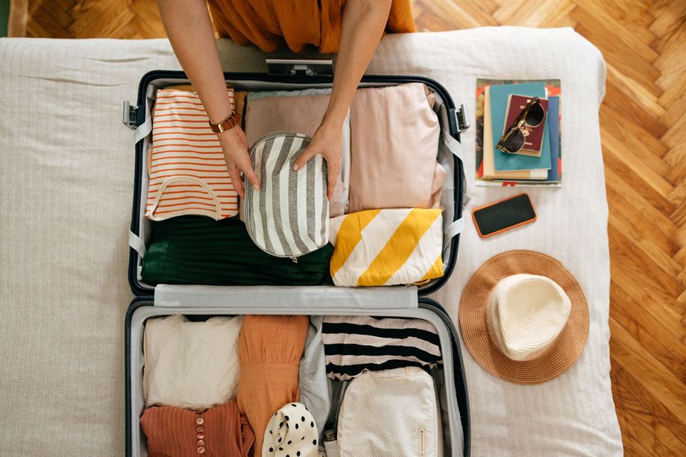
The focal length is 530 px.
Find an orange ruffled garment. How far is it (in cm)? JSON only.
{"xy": [269, 367], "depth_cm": 111.6}
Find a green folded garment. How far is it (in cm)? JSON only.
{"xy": [223, 256], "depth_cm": 113.3}
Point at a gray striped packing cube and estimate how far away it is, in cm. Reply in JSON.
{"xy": [286, 197], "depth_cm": 103.3}
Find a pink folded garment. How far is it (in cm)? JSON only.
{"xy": [394, 150], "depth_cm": 112.5}
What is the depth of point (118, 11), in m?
1.536
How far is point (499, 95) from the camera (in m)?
1.236
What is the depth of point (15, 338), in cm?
120.6
